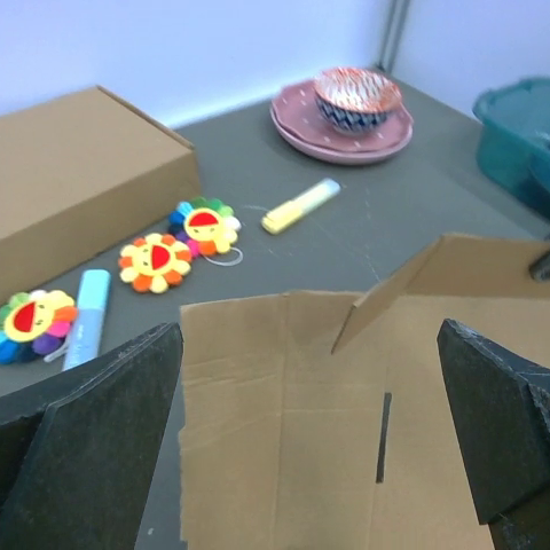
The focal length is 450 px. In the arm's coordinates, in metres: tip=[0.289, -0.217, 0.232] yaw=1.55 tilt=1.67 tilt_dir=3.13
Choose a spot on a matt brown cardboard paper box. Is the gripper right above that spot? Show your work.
Matt brown cardboard paper box: pixel (280, 438)
Where the gripper would land: (282, 505)
Error right in the image: about -0.004 m
Error up in the image: about 0.024 m
Image right, in the arm's axes = (cos(yaw), sin(yaw)) = (cos(1.55), sin(1.55)) = (0.021, 1.000)
Image up, in the arm's axes = (-sin(yaw), cos(yaw)) = (-1.000, 0.021)
Move = error right * image right + error up * image up = -0.004 * (0.021, 1.000) + 0.024 * (-1.000, 0.021) = (-0.024, -0.003) m
Target = tip + move = (0.289, -0.217) + (-0.024, -0.003) = (0.265, -0.220) m
Distance to move = sqrt((-0.024)^2 + (-0.003)^2) = 0.024 m
Lined up (within 0.02 m)? 0.024 >= 0.02, so no
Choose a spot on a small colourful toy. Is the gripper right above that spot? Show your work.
Small colourful toy: pixel (30, 327)
Where the gripper would land: (282, 505)
Error right in the image: about -0.209 m
Error up in the image: about 0.133 m
Image right, in the arm's axes = (cos(yaw), sin(yaw)) = (cos(1.55), sin(1.55)) = (0.021, 1.000)
Image up, in the arm's axes = (-sin(yaw), cos(yaw)) = (-1.000, 0.021)
Move = error right * image right + error up * image up = -0.209 * (0.021, 1.000) + 0.133 * (-1.000, 0.021) = (-0.137, -0.206) m
Target = tip + move = (0.289, -0.217) + (-0.137, -0.206) = (0.152, -0.423) m
Distance to move = sqrt((-0.137)^2 + (-0.206)^2) = 0.247 m
Lined up (within 0.02 m)? 0.247 >= 0.02, so no
